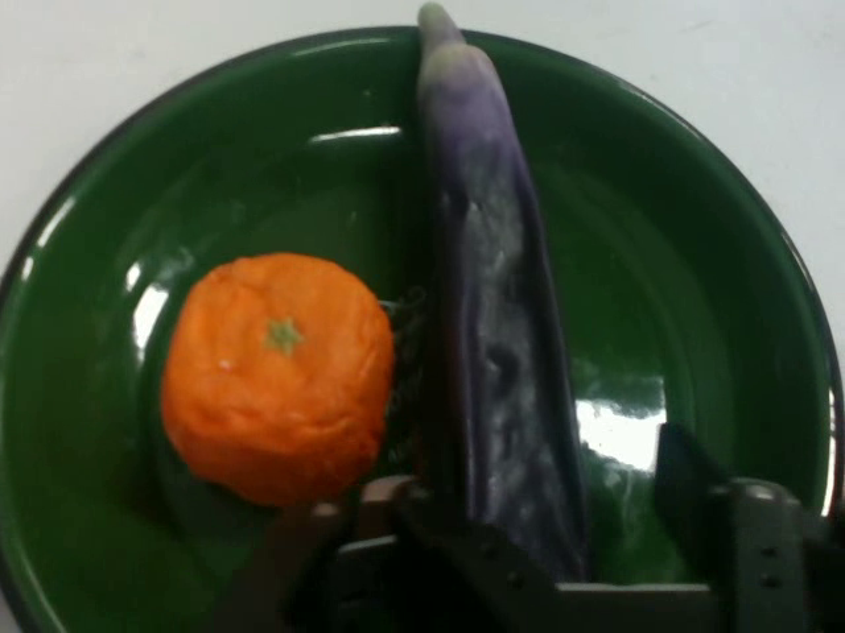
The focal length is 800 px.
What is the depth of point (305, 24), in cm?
29.5
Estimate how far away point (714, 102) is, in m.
0.289
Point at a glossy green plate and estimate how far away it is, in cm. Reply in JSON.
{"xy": [700, 303], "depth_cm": 24.1}
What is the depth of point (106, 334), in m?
0.224
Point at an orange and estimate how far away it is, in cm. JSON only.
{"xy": [279, 376], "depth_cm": 18.2}
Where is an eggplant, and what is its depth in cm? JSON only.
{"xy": [495, 343], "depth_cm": 19.7}
